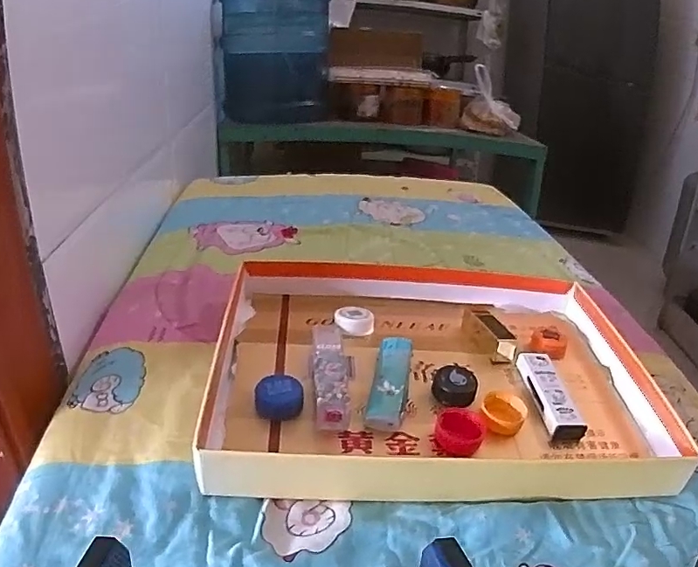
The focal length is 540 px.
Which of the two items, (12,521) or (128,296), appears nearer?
(12,521)

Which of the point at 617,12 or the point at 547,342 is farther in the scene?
the point at 617,12

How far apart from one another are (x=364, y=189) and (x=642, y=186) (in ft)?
6.998

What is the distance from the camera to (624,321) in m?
0.488

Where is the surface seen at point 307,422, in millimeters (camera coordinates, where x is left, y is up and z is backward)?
(24, -83, -315)

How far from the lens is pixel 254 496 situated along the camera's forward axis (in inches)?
10.13

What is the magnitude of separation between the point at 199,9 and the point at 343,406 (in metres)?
0.939

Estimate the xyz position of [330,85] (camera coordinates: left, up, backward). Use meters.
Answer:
(0.033, 0.499, -1.288)

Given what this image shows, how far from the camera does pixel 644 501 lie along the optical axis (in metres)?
0.276

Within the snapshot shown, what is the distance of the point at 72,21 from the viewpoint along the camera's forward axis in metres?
0.365

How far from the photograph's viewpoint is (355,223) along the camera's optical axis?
2.111 ft

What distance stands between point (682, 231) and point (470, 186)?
1304mm

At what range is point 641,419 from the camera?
0.338 metres

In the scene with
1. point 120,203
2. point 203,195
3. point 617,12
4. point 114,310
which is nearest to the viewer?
point 114,310

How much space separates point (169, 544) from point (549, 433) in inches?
9.37

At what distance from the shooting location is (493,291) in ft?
1.529

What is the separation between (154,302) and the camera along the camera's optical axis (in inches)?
17.43

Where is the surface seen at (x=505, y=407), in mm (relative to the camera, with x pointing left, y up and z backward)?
(-103, -76, -335)

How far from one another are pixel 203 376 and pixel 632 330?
395 mm

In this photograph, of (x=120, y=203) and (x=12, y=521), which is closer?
(x=12, y=521)

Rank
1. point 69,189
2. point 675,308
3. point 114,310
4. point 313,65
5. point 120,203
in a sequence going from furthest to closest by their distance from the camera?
1. point 675,308
2. point 313,65
3. point 120,203
4. point 114,310
5. point 69,189

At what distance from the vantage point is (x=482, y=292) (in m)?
0.466

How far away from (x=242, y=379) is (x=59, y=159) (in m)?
0.220
